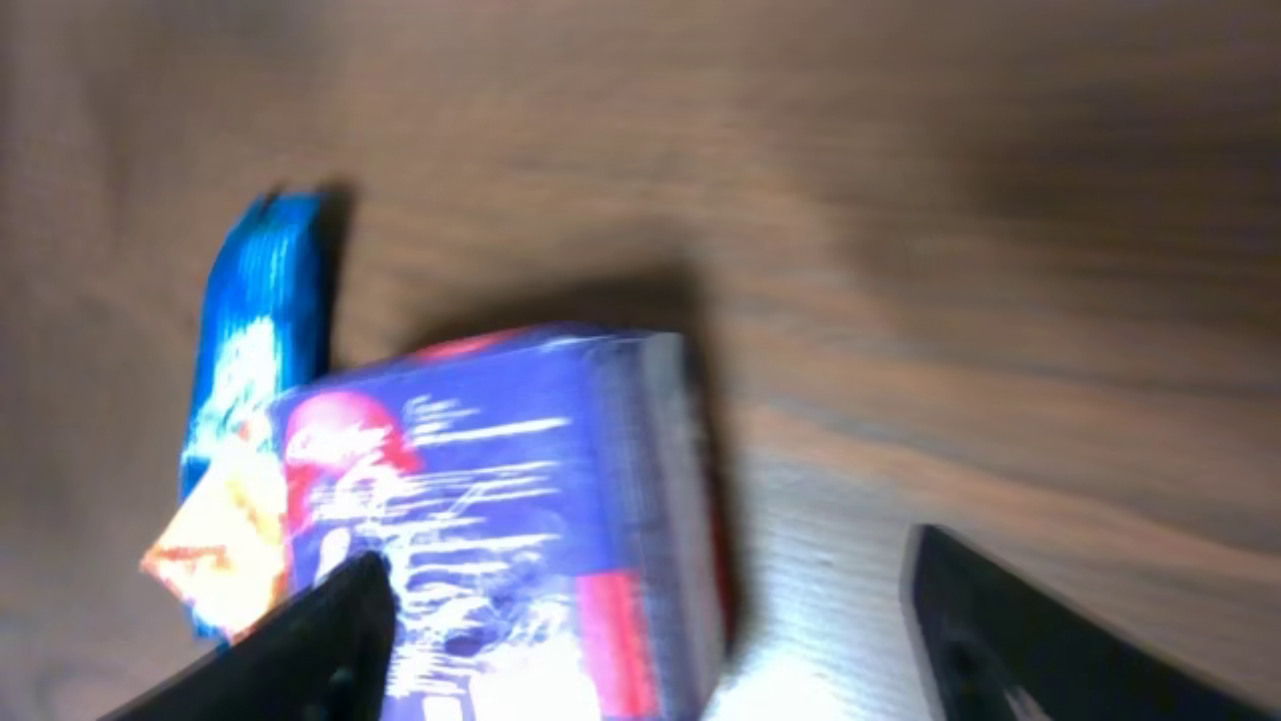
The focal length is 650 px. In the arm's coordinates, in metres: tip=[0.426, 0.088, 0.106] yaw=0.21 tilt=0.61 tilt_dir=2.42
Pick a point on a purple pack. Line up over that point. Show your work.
Purple pack: at (491, 459)
Going straight down, the gripper lands at: (778, 490)
Gap right in the picture ≈ -0.065 m
Gap up in the picture ≈ 0.011 m
Picture right, in the arm's axes = (cos(yaw), sin(yaw)) = (cos(0.21), sin(0.21)) = (0.978, 0.208)
Picture up, in the arm's axes = (-sin(yaw), cos(yaw)) = (-0.208, 0.978)
Move = gap right · picture right + gap up · picture up = -0.065 · (0.978, 0.208) + 0.011 · (-0.208, 0.978) = (-0.066, -0.003) m
Target = tip + move = (0.426, 0.088) + (-0.066, -0.003) = (0.360, 0.085) m
Length of the move = √((-0.066)² + (-0.003)²) = 0.066 m
Lined up before the move (within 0.02 m)? 0.066 ≥ 0.02, so no
